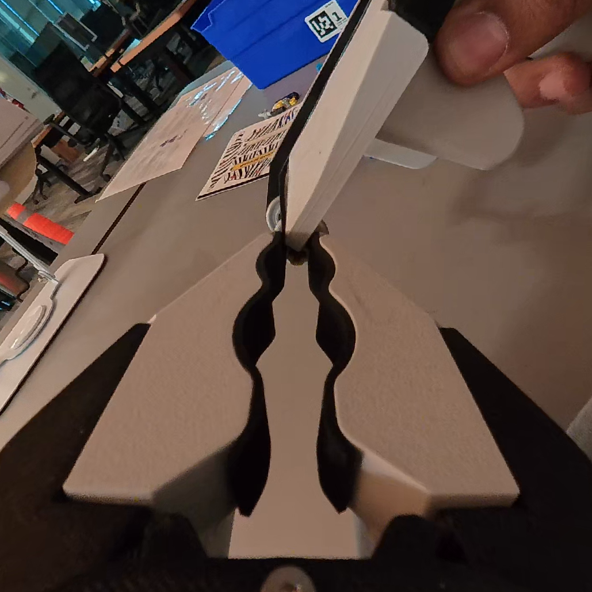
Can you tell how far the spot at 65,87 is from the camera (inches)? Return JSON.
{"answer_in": 147.8}
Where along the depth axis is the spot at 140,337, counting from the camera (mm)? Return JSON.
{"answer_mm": 92}
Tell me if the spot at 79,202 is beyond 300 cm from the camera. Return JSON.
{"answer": true}
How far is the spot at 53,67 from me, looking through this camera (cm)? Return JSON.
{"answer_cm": 367.4}
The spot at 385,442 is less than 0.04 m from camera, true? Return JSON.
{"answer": false}
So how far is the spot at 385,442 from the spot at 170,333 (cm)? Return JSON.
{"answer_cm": 4.7}
